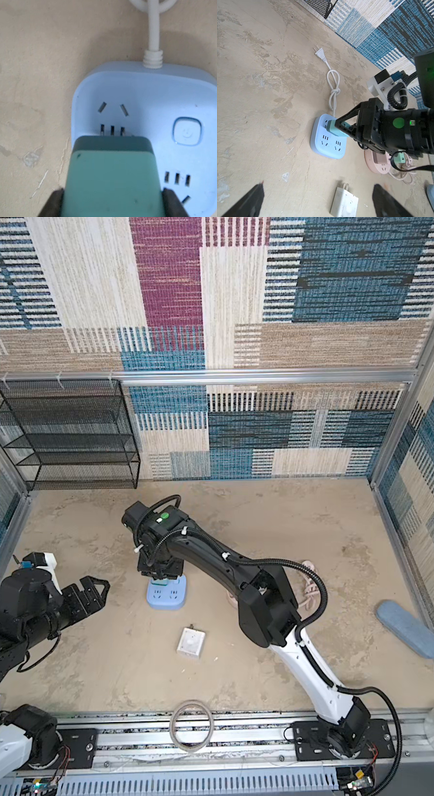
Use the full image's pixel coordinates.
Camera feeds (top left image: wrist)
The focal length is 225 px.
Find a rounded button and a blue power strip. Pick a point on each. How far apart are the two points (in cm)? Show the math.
Rounded button: pixel (187, 131), depth ~ 12.7 cm
Blue power strip: pixel (206, 96), depth ~ 12.2 cm
Difference across the image ~ 2.1 cm
Depth difference = 12.7 - 12.2 = 0.5 cm
Distance = sqrt(difference across the image**2 + depth difference**2) = sqrt(2.1**2 + 0.5**2) = 2.2 cm
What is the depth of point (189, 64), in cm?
14.9
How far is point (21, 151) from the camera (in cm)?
20.1
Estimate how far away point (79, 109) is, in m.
0.14
